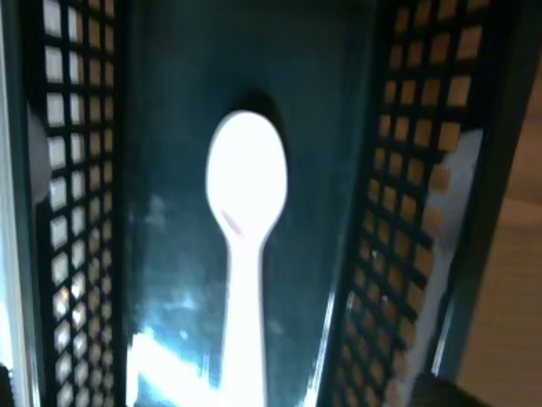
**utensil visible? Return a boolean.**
True

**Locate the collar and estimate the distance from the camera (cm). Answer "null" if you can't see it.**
null

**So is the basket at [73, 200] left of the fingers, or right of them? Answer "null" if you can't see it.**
Left

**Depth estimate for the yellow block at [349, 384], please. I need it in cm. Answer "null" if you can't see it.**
null

